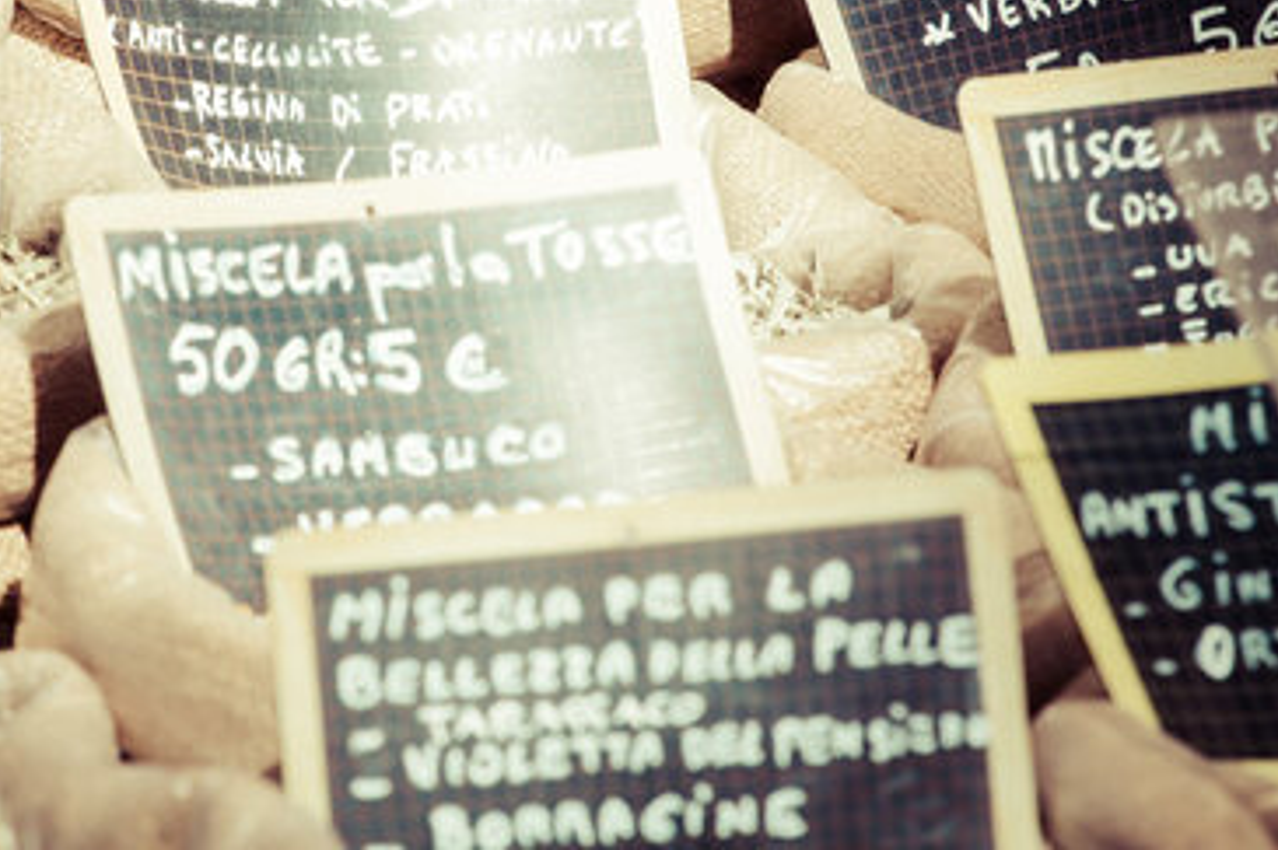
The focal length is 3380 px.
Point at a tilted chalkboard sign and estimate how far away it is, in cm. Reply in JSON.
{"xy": [418, 348], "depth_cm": 98.2}
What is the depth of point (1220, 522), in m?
0.94
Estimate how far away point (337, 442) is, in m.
0.98
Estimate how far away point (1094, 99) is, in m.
1.03
